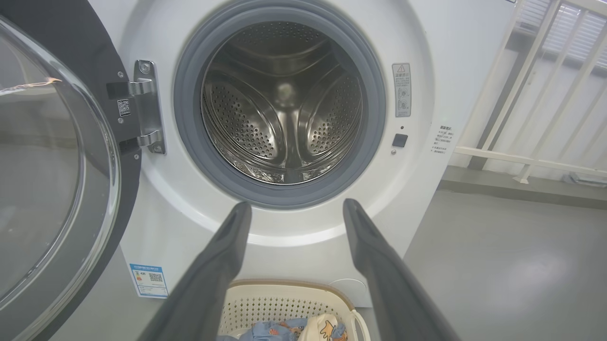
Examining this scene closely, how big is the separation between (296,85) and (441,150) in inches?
16.57

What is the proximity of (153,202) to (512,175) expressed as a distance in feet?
6.786

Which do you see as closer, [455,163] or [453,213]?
[453,213]

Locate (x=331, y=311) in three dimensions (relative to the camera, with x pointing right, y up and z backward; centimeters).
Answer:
(6.1, -28.2, -50.7)

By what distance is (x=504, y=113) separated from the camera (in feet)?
4.311

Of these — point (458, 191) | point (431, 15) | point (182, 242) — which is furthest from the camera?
point (458, 191)

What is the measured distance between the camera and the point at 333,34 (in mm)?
317

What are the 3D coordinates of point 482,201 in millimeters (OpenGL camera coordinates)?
(1036, -106, -1321)

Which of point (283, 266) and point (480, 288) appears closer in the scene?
point (283, 266)

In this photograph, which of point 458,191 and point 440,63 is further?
point 458,191

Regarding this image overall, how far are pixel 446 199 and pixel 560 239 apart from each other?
1.721 feet

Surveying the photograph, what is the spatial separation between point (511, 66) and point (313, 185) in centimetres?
150.2

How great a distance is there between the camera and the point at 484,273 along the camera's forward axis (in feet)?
2.654

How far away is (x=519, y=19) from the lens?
107.3 centimetres

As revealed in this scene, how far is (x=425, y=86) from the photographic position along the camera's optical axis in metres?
0.354

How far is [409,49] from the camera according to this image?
332 millimetres

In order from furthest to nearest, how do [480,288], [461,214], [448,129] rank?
[461,214]
[480,288]
[448,129]

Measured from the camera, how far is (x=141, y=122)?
1.119 feet

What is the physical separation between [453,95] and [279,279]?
0.483 meters

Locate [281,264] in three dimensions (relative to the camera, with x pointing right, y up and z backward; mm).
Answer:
(-48, -177, -500)

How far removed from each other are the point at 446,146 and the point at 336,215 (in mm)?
232

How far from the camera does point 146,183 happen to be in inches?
15.40

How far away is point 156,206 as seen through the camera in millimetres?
412
